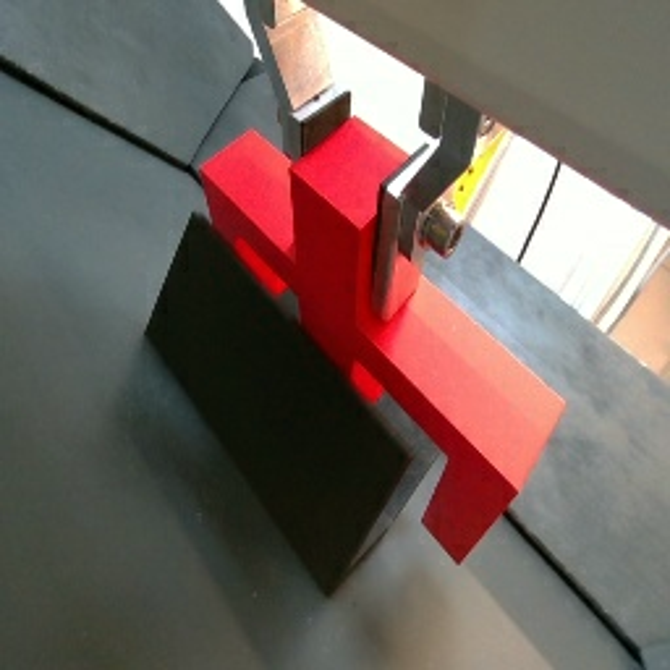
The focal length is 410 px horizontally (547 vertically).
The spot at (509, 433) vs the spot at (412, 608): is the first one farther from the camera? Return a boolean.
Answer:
False
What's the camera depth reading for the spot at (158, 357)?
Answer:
From the viewpoint of this photo, the spot at (158, 357) is 18.0 centimetres away.
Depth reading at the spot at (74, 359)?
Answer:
The estimated depth of the spot at (74, 359) from the camera is 14.5 centimetres.
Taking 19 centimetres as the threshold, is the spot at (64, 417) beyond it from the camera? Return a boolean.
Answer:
False
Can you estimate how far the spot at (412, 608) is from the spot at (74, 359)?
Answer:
As the crow flies, the spot at (74, 359) to the spot at (412, 608) is 14.8 centimetres.
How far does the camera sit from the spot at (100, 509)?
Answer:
The spot at (100, 509) has a depth from the camera of 11.0 centimetres.
